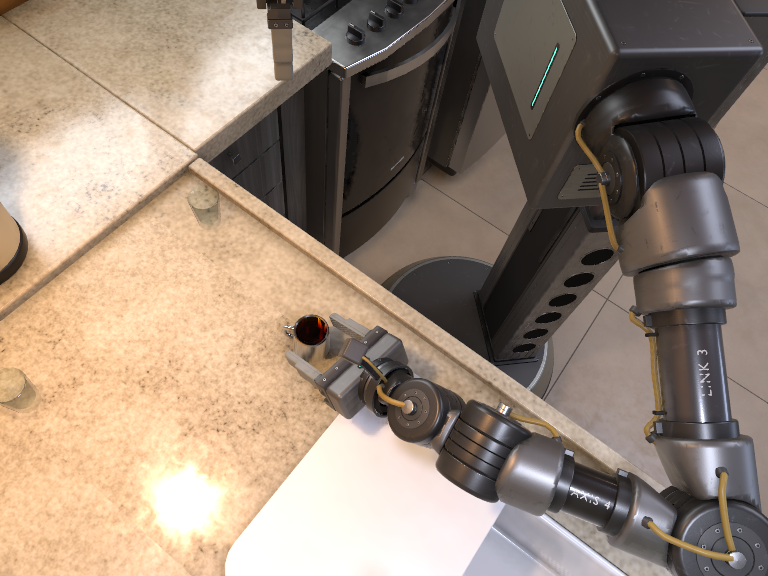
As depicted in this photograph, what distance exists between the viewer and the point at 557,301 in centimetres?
129.3

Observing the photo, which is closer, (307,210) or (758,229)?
(307,210)

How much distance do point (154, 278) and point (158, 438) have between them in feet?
0.78

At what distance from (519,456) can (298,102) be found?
0.96m

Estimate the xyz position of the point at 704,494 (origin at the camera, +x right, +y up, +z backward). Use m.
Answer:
(0.297, -0.192, -0.546)

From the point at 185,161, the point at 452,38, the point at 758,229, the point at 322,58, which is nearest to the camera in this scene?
the point at 185,161

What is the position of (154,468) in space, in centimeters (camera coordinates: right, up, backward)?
(-28.7, -22.6, -73.6)

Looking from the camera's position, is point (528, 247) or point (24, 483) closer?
point (24, 483)

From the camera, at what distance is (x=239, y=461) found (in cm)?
75.1

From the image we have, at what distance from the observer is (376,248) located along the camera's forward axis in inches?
80.11

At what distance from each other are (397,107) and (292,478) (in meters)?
1.01

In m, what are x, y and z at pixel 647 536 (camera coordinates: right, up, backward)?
(0.247, -0.233, -0.552)

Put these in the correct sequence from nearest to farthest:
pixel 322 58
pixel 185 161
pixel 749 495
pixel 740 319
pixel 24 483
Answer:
pixel 749 495
pixel 24 483
pixel 185 161
pixel 322 58
pixel 740 319

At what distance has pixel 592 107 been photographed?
65.0 cm

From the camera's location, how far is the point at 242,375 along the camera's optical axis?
80.5 cm

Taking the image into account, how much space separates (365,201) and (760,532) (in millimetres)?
1345

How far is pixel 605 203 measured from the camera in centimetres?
62.0

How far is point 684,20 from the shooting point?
62.3 cm

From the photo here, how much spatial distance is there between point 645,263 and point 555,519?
1.200 ft

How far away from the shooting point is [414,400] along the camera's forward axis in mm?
640

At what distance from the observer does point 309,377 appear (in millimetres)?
743

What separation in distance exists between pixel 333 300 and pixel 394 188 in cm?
101.8

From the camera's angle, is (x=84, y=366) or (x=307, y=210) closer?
(x=84, y=366)
